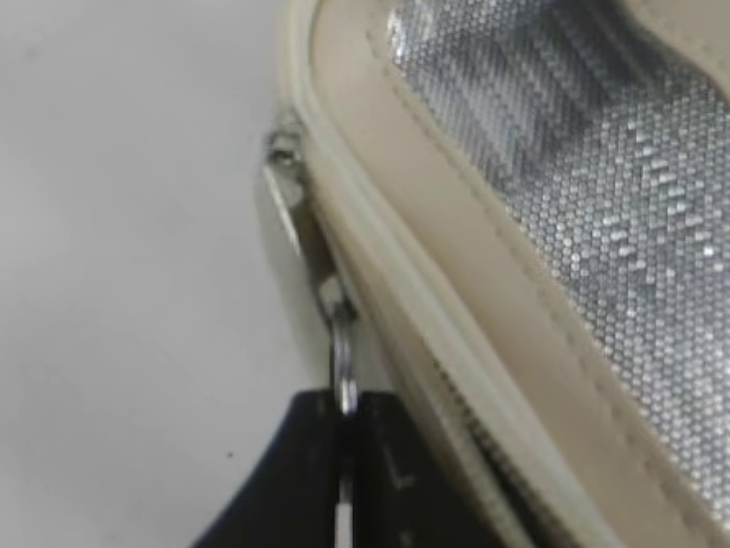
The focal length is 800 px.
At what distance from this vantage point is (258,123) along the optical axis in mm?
277

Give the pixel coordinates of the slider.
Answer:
(289,199)

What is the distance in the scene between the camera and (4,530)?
0.23m

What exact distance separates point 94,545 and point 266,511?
164 mm

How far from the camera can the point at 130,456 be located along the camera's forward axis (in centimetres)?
23.6

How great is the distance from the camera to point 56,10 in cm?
30.0

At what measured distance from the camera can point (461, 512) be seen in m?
0.09

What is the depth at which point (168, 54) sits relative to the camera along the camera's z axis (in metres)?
0.29

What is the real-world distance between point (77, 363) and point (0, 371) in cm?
2.4

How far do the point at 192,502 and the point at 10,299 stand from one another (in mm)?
90

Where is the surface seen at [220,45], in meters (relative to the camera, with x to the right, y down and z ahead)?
(-0.053, -0.084, 0.290)

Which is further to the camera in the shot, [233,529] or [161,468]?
[161,468]

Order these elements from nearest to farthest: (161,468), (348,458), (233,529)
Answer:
(233,529), (348,458), (161,468)

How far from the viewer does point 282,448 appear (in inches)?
3.93

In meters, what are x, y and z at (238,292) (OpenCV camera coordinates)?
(-0.040, 0.006, 0.254)

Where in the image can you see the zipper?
[491, 478]

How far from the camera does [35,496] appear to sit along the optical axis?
0.23 meters

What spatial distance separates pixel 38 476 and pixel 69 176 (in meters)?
0.10

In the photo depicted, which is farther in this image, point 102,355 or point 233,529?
point 102,355
